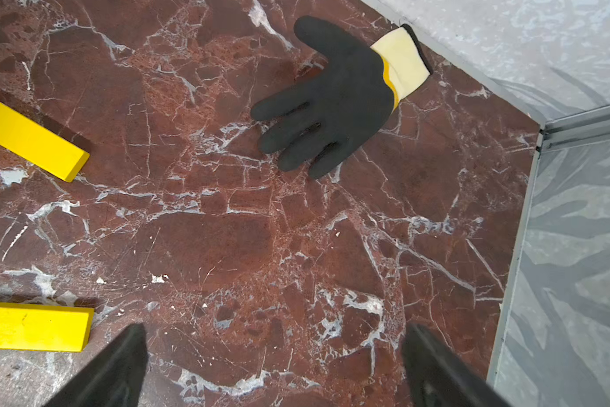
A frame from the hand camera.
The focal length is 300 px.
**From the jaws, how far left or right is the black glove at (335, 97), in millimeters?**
Approximately 68 millimeters to the right.

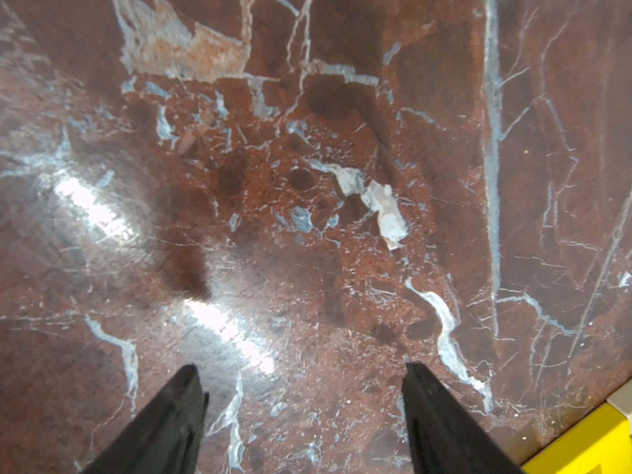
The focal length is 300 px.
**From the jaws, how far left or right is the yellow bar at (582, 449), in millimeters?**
Approximately 203 millimeters to the right.

